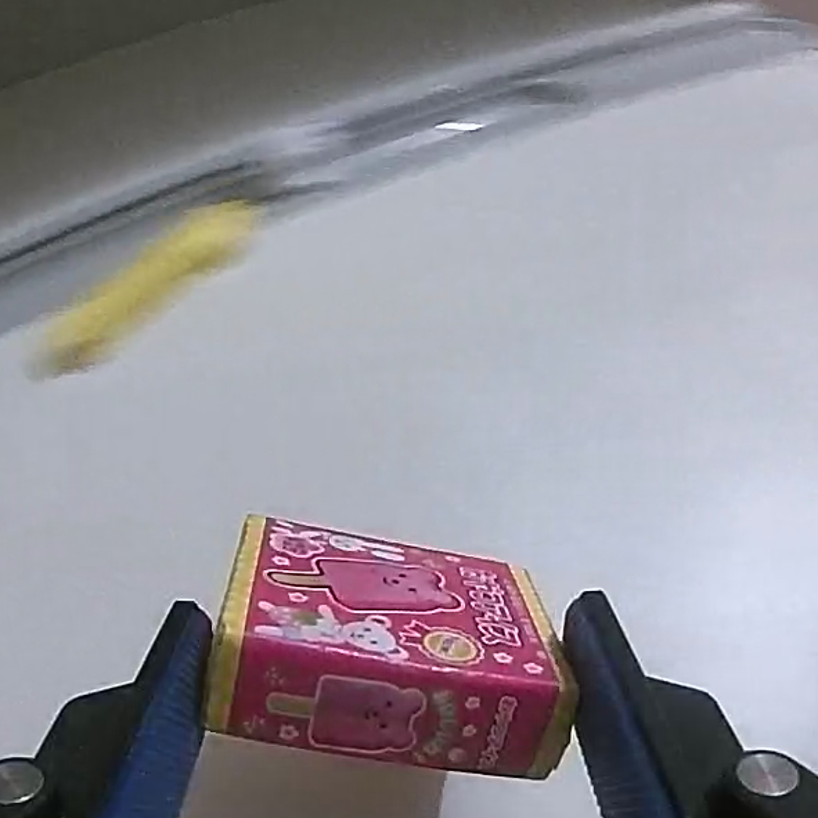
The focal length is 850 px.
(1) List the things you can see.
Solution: Small patterned box, blurry yellow object, gripper jaws, white surface
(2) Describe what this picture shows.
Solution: A gripper holds a small pink box with cartoon ice pops on it above a white surface, with a blurry, elongated yellow object farther back.
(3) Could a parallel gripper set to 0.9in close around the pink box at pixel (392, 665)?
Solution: nope
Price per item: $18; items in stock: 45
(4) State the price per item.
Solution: The price per item is $18.
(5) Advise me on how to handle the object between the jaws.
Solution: Grip its ends gently, without crushing it.
